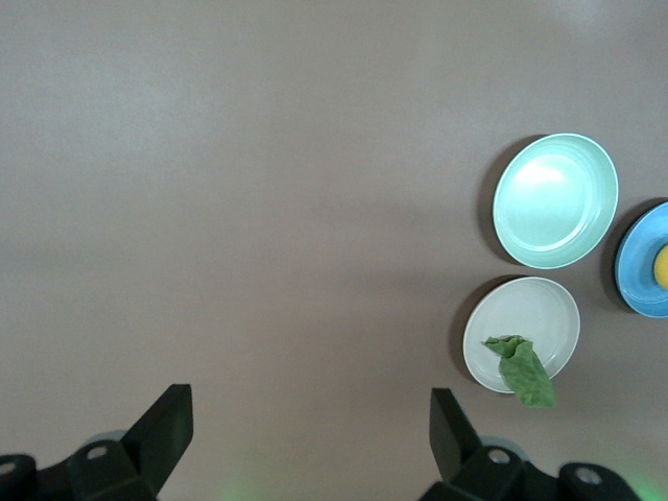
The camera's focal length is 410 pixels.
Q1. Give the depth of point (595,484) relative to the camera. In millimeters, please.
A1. 92 millimeters.

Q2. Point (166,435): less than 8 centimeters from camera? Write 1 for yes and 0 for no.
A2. 0

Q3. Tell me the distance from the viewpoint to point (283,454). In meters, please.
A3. 0.645 meters.

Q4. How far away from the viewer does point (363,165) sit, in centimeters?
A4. 55.4 centimeters.

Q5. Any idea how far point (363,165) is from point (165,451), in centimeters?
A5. 47.3 centimeters.

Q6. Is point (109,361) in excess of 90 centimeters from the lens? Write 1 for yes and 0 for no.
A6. 0

